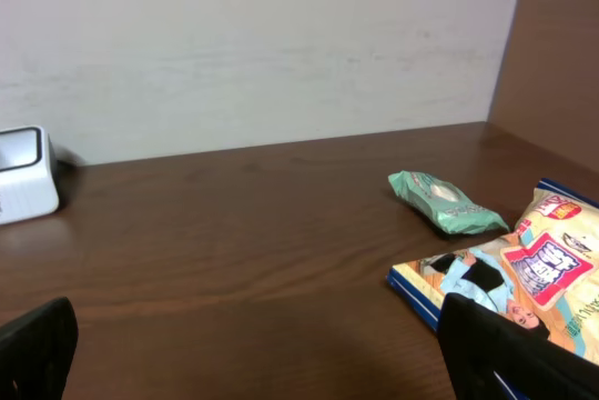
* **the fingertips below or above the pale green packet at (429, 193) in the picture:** below
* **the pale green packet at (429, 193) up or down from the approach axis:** down
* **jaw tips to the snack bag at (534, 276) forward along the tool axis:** 16.7 centimetres
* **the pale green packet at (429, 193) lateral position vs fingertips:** right: 20.1 centimetres
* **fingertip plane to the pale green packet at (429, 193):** 30.3 centimetres
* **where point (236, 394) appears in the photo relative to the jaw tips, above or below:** below
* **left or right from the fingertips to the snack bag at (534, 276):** right
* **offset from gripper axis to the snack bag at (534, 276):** right: 22.9 centimetres, down: 10.6 centimetres
